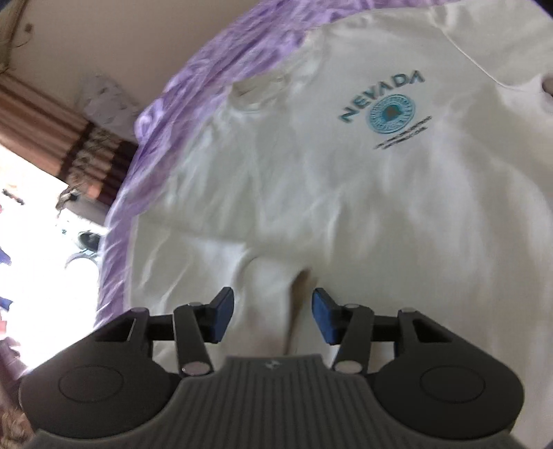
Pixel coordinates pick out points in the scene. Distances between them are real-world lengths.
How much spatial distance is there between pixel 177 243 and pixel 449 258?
31.1cm

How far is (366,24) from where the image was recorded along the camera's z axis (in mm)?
239

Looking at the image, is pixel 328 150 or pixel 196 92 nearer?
pixel 328 150

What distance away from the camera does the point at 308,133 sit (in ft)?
0.834

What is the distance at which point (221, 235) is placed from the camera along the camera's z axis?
279mm

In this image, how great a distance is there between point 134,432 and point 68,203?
2.246m

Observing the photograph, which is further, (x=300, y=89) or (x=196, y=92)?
(x=196, y=92)

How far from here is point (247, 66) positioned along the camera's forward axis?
0.433 metres

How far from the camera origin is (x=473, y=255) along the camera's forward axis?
0.111 meters

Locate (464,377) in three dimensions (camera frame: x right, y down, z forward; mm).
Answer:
(47, 36, 43)

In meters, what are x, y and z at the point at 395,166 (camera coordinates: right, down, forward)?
(0.093, -0.051, 0.178)

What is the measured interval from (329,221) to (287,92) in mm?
204

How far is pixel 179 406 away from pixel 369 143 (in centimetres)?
22.0

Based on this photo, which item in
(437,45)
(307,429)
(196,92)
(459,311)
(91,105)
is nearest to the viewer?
(307,429)

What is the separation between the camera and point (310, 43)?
30.5cm

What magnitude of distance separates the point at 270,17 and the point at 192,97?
0.332 m

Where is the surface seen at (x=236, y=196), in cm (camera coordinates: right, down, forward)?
(-4.4, -4.1, 29.3)

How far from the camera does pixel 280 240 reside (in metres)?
0.226

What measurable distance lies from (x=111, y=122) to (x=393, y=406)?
6.844 ft

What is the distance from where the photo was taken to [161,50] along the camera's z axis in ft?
4.335

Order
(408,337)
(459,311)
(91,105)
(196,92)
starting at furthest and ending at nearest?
(91,105) → (196,92) → (459,311) → (408,337)

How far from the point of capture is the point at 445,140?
15.3cm

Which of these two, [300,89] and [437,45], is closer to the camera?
[437,45]
